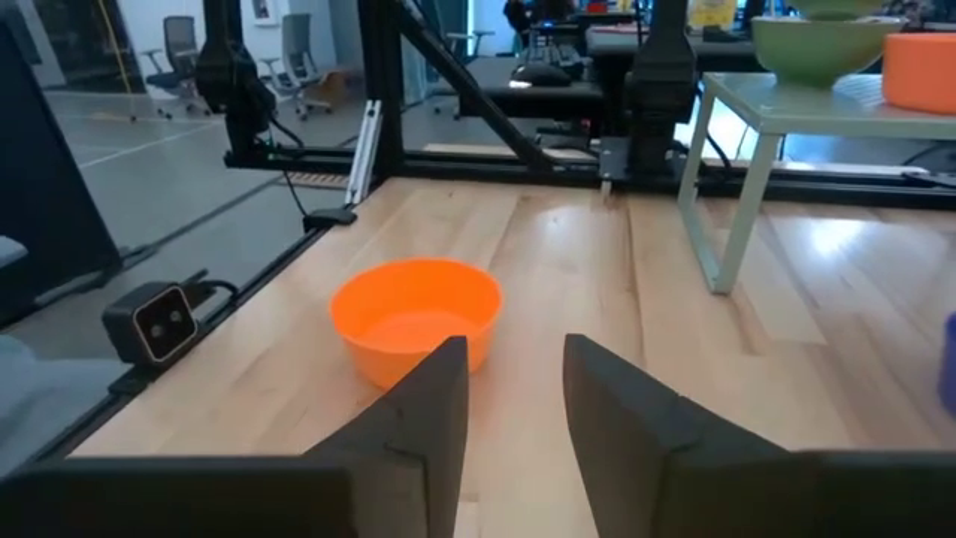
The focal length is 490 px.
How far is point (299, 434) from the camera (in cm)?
29.3
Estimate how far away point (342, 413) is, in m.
0.307
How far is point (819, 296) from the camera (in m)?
0.411
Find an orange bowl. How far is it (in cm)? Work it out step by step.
Pixel: (920, 53)
Opposite edges: (919, 33), (919, 109)
Size in the image = 109 − 33 = 76 px
True size ≈ 5.2 cm
Depth = focal length × true size / size in the image = 490 × 5.2 / 76 = 33.5 cm
